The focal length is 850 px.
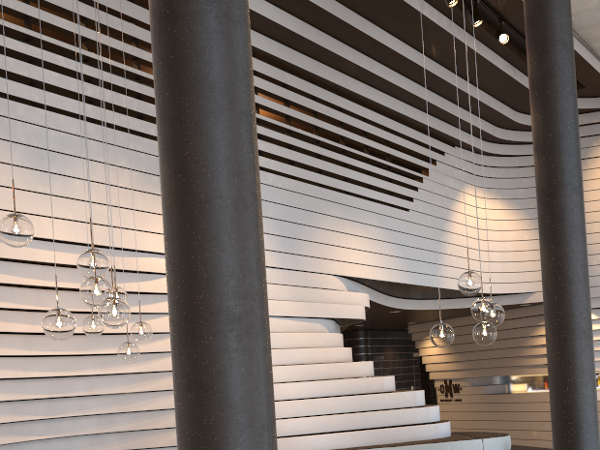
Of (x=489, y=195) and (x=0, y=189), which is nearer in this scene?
(x=0, y=189)

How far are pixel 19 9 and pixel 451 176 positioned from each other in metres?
8.01

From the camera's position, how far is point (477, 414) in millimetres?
17186

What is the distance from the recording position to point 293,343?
922 cm

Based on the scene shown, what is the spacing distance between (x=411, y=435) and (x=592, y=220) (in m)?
7.17

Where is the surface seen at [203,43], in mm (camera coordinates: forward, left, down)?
(3242, 342, -640)

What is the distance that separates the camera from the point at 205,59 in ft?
10.6

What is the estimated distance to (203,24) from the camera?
3.25 meters

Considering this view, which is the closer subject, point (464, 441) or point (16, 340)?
point (16, 340)

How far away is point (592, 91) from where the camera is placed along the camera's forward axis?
46.1ft

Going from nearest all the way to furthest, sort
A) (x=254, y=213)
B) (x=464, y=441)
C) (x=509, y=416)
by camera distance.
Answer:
(x=254, y=213)
(x=464, y=441)
(x=509, y=416)

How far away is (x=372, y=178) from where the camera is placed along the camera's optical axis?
1151cm

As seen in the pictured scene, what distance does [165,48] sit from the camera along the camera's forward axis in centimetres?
328

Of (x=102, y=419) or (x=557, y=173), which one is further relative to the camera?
(x=102, y=419)

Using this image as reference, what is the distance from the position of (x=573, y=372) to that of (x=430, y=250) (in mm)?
6140

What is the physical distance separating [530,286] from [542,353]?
1.68 m

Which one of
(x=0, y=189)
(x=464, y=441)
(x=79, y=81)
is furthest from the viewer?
(x=464, y=441)

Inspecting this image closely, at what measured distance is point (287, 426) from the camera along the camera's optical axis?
329 inches

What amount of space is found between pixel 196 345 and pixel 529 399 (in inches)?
553

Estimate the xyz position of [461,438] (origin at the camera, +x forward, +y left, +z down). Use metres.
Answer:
(8.61, -1.68, 2.21)

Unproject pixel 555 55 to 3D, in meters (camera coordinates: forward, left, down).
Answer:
(7.06, -2.04, -1.33)

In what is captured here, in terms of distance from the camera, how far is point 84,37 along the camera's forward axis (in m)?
7.79

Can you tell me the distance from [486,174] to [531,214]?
1061 millimetres
